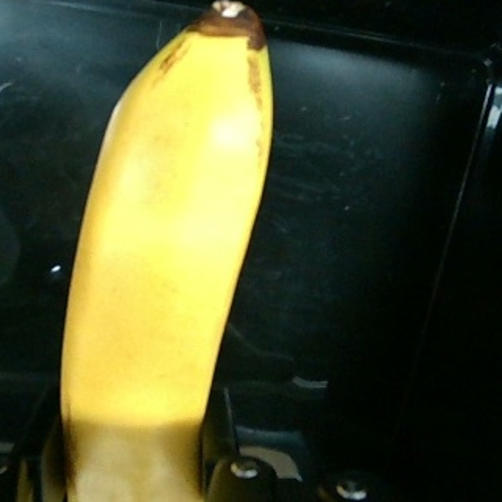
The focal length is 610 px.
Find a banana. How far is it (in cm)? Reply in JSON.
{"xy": [184, 157], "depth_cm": 12.2}
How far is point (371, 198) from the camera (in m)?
0.23
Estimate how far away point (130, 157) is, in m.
0.12
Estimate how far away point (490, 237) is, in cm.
21.7
